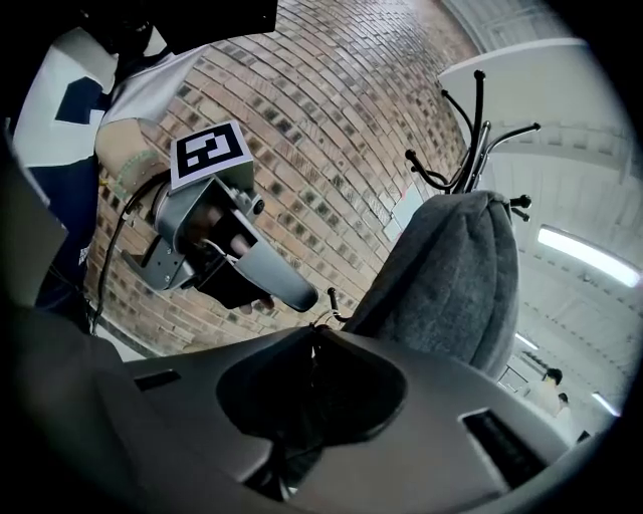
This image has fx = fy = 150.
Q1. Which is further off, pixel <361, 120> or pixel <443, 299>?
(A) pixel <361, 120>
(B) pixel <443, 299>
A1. (A)

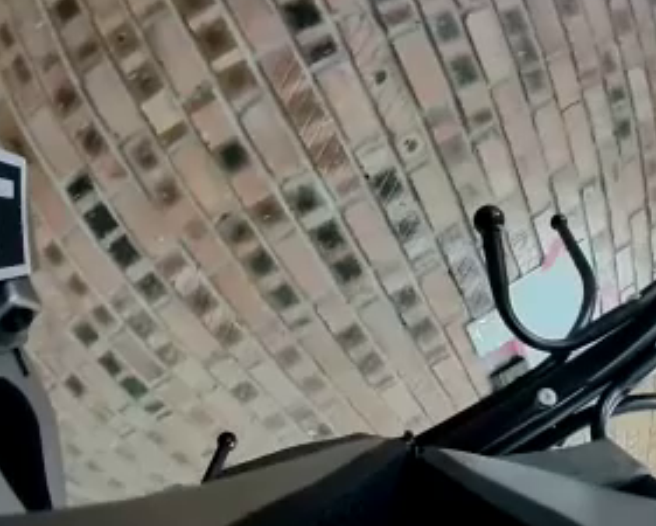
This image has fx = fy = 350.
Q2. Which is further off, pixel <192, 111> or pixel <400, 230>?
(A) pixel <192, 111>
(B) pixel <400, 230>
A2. (B)

